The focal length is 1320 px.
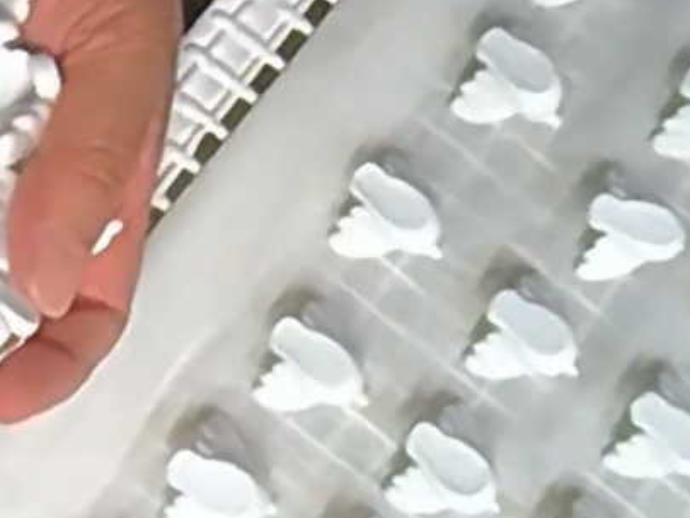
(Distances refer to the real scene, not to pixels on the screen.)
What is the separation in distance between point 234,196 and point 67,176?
0.081 m

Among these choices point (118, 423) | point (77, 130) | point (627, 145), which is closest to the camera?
point (77, 130)

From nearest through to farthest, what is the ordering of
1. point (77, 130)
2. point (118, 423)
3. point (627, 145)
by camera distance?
1. point (77, 130)
2. point (118, 423)
3. point (627, 145)

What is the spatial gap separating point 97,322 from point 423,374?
0.093 meters

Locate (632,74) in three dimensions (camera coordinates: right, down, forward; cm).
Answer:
(8.1, -5.2, 37.7)

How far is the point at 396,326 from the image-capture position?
360 mm

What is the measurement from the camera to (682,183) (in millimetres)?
378

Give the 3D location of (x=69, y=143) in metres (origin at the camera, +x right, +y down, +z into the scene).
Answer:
(-0.059, -0.024, 0.278)

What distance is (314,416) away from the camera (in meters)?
0.352

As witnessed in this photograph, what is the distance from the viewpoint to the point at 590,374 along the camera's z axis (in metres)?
0.364

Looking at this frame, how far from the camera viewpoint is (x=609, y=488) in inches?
14.36

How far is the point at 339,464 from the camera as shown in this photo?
353 millimetres

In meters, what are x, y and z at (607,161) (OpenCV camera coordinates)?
(0.073, -0.027, 0.372)

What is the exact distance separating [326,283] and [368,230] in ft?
0.062

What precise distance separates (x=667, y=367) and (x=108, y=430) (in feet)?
0.505

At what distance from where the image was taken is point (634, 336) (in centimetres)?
37.5

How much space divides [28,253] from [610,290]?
17.3cm

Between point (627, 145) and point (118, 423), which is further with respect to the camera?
point (627, 145)

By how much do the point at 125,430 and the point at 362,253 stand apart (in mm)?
78

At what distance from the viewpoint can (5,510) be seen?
1.084ft

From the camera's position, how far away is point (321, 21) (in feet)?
1.196

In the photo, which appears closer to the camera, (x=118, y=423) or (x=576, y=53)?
(x=118, y=423)
